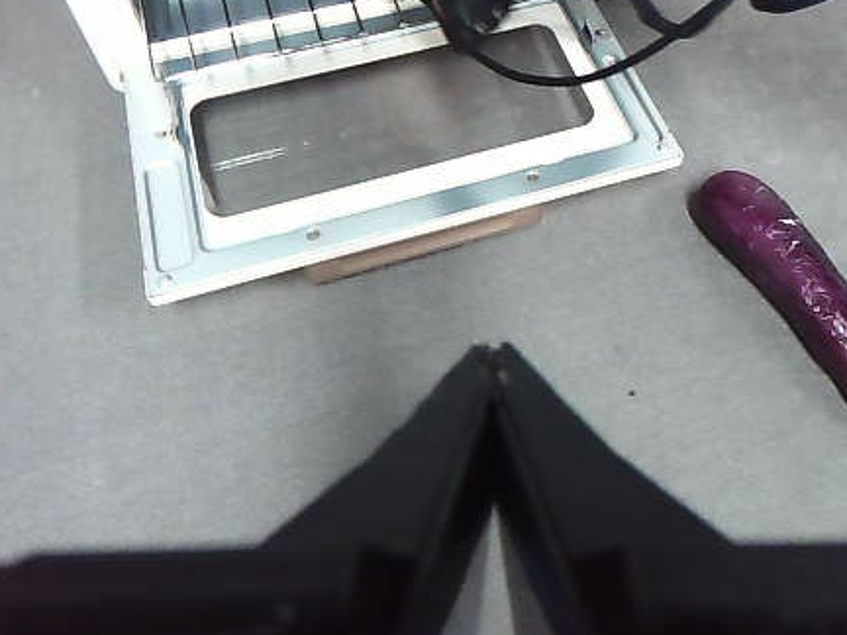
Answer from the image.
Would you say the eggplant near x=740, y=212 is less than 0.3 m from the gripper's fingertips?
No
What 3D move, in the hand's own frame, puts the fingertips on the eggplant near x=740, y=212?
Right 0.133 m, then down 0.107 m, then forward 0.342 m
